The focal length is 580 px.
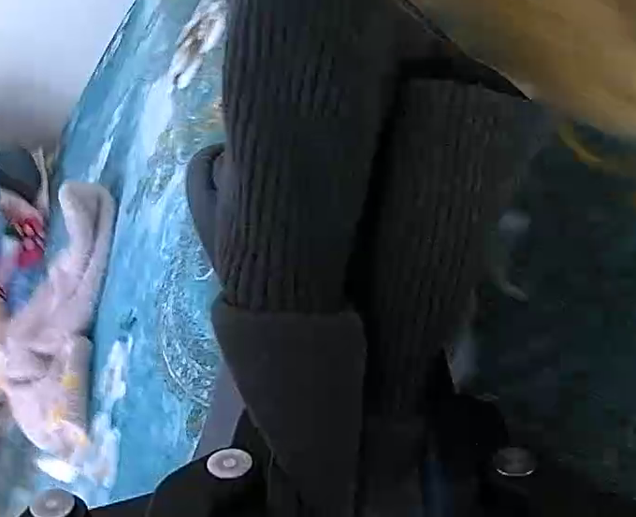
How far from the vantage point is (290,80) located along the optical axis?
6.1 cm

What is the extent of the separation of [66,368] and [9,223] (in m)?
0.820

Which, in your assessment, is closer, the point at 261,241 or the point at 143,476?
the point at 261,241

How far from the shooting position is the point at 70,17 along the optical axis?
152.2 cm

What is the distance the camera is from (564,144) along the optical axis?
0.183 meters

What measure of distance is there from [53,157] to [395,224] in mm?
1776

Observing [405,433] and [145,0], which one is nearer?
[405,433]

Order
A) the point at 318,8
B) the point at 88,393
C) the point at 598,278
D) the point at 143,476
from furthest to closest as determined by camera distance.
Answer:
1. the point at 88,393
2. the point at 143,476
3. the point at 598,278
4. the point at 318,8

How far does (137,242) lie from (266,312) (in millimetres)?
557

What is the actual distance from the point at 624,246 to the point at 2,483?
1227mm

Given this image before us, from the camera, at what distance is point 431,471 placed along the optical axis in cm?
8.3

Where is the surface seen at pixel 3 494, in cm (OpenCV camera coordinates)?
(-63.9, 48.6, 96.9)

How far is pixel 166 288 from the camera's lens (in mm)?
483

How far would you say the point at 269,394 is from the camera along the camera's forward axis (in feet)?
0.250

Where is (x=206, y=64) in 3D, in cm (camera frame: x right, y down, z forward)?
(-12.3, -20.6, 58.6)

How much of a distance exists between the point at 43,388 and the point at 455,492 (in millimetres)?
642

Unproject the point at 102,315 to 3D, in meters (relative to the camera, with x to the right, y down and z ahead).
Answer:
(-0.253, 0.070, 0.642)

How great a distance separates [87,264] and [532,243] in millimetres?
579

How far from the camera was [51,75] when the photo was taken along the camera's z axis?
161.5 cm

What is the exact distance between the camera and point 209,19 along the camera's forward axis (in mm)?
634

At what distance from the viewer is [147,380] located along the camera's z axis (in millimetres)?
464

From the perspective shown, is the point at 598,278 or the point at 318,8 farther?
the point at 598,278

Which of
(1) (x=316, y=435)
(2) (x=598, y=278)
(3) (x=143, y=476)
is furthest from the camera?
(3) (x=143, y=476)
